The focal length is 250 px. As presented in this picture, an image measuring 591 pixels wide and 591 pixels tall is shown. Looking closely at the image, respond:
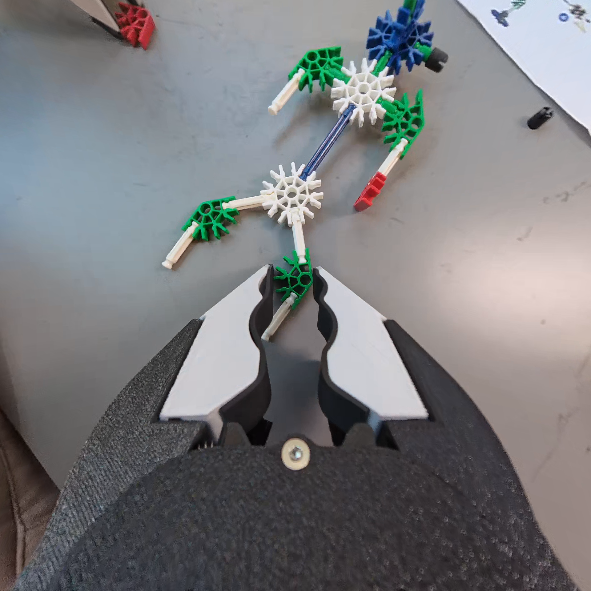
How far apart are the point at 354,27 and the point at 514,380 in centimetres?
25.7

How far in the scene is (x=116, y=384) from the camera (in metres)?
0.149

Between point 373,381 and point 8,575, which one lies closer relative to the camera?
point 373,381

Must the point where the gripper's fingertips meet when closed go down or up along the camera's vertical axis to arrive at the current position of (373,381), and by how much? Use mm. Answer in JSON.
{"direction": "down", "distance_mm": 39}

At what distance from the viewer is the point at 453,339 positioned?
0.153m

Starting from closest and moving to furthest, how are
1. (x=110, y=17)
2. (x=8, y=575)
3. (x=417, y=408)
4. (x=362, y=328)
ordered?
(x=417, y=408), (x=362, y=328), (x=8, y=575), (x=110, y=17)

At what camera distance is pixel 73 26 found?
171 millimetres

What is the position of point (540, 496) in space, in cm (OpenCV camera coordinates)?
(14.3, 11.7, 14.5)

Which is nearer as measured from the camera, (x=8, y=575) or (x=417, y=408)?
(x=417, y=408)

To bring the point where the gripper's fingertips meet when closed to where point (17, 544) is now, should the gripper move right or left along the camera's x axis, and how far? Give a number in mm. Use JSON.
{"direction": "left", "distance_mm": 140}

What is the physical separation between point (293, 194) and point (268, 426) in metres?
0.143

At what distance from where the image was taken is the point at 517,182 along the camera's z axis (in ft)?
0.535

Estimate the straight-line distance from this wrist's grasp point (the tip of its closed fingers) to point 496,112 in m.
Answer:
0.175

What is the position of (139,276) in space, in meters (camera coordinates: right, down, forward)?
(-0.098, -0.012, 0.155)

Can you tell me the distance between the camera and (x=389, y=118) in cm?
15.0

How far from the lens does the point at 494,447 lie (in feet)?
0.186

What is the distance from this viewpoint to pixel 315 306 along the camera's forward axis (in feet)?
0.508

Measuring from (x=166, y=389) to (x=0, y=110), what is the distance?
0.238 metres

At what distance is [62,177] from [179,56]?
0.372 ft

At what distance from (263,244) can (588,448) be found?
9.07 inches

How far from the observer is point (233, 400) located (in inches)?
2.61

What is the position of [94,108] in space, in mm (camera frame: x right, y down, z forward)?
(-134, -125, 166)

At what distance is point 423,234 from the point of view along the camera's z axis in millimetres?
160

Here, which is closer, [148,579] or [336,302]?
[148,579]

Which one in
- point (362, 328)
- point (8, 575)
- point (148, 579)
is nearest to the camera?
point (148, 579)

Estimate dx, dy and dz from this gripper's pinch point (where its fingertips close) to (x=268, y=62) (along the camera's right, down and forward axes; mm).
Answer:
(-18, -146, 17)

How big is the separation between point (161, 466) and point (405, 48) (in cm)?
22.7
